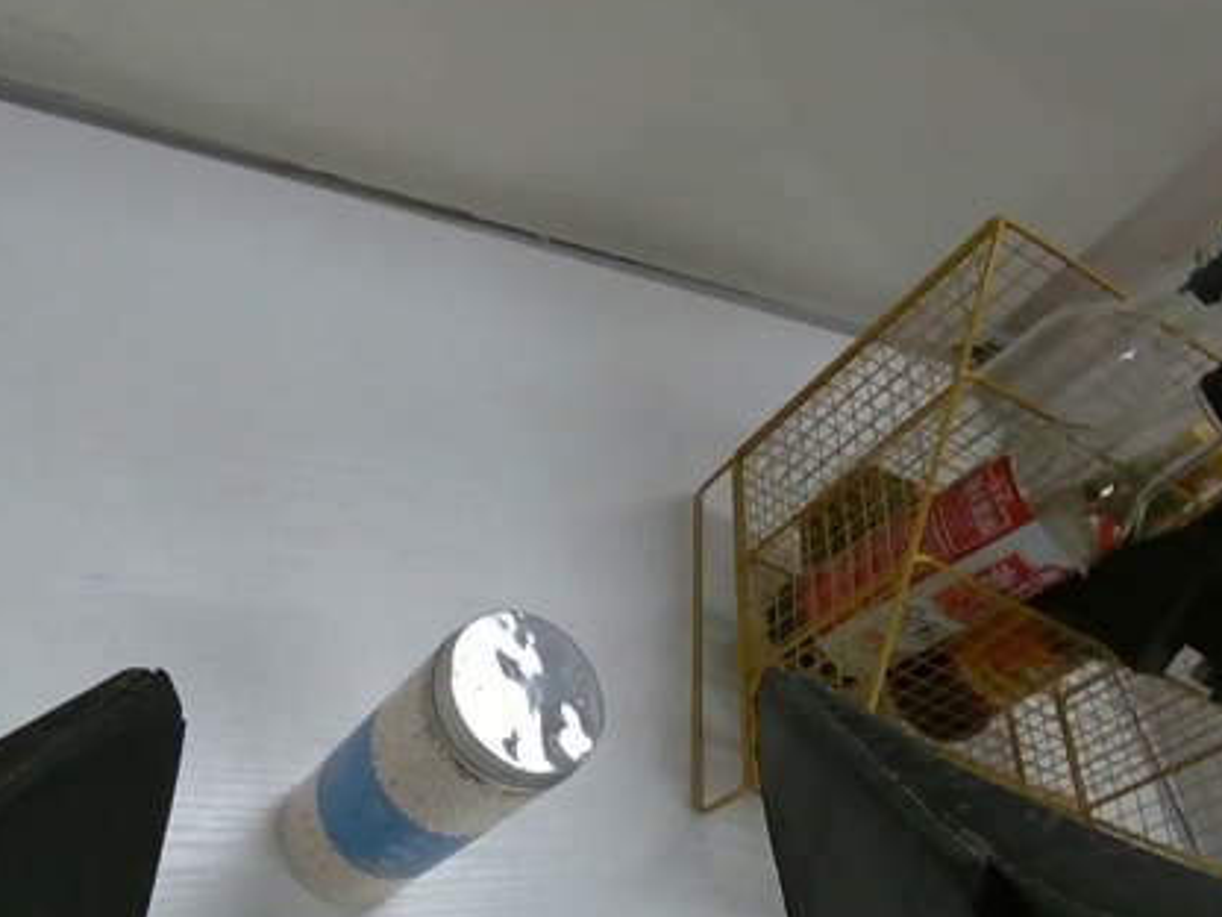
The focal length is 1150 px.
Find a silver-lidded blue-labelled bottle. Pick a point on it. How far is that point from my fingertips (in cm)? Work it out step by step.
Where the fingertips would meet: pixel (465, 691), depth ≈ 14.9 cm
Silver-lidded blue-labelled bottle: pixel (436, 765), depth ≈ 36.0 cm
Forward = object depth - fingertip depth = 36.0 - 14.9 = 21.1 cm
Right of the fingertips ≈ -1.7 cm
Down from the fingertips ≈ 4.6 cm
Distance = √(forward² + right² + down²) = √(21.1² + (-1.7)² + 4.6²) = 21.7 cm
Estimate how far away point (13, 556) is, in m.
0.455
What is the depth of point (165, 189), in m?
0.597
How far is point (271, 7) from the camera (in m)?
0.588
